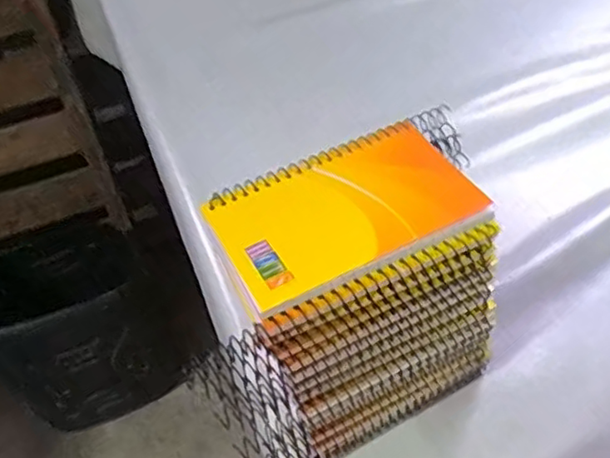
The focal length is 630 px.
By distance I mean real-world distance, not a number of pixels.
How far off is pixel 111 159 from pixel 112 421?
0.532 m

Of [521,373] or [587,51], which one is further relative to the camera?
[587,51]

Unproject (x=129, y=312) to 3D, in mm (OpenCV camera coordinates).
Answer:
(-283, 135, 1041)

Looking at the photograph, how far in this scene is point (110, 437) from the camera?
119.9cm

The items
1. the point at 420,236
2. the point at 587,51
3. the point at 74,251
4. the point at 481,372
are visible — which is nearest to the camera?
the point at 420,236

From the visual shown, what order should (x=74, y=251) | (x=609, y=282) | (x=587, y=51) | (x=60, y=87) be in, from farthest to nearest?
(x=74, y=251), (x=60, y=87), (x=587, y=51), (x=609, y=282)

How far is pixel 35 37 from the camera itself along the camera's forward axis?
1.067 m

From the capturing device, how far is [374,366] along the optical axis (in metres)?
0.342

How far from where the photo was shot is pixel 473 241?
0.311 m

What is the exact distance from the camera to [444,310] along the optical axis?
0.341 m

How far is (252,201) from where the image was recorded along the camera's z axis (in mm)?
330

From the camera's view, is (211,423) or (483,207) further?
(211,423)

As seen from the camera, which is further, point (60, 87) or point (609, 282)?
point (60, 87)

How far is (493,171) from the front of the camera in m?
0.557

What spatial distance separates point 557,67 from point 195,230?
16.70 inches

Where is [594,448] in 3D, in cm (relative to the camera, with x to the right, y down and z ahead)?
(18.4, 13.9, 39.3)

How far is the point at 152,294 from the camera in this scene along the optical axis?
1.039 m

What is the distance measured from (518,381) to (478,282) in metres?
0.121

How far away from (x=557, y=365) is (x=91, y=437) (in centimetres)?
99.9

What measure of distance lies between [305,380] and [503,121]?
39.1 centimetres

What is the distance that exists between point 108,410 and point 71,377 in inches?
5.68

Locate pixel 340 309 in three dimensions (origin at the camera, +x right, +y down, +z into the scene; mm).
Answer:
(17, 38, 299)

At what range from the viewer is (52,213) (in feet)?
4.003
